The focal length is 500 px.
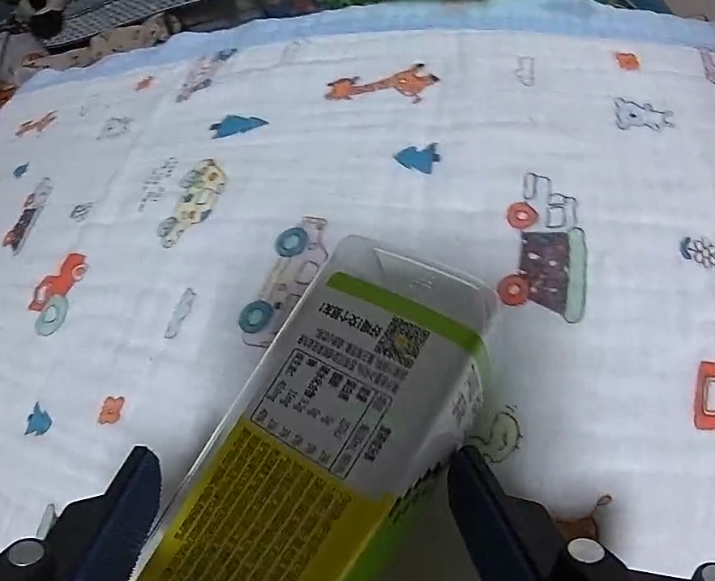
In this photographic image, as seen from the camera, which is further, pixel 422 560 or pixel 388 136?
pixel 388 136

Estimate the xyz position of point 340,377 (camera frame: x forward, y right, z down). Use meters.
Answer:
(0.102, -0.003, 0.018)

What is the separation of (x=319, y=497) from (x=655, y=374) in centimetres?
10.7

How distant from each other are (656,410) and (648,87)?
143 millimetres

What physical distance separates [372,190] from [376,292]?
0.090 metres

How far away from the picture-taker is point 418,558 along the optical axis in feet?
0.408

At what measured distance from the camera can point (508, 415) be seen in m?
0.138

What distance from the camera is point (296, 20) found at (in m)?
0.271

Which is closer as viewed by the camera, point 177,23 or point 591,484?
point 591,484

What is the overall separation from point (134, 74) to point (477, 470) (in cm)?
33.1

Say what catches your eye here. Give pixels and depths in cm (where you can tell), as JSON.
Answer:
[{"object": "clear plastic bottle", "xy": [302, 496]}, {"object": "printed bedsheet", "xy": [464, 164], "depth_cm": 18.5}]

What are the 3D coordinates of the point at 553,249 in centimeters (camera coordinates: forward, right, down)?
(15.9, 6.6, -1.5)

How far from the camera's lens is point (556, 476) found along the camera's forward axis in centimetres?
12.6

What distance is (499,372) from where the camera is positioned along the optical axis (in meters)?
0.145

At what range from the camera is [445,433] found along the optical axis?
0.101 m

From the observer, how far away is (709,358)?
0.417 feet

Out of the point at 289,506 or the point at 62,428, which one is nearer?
the point at 289,506

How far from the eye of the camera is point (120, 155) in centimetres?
25.5
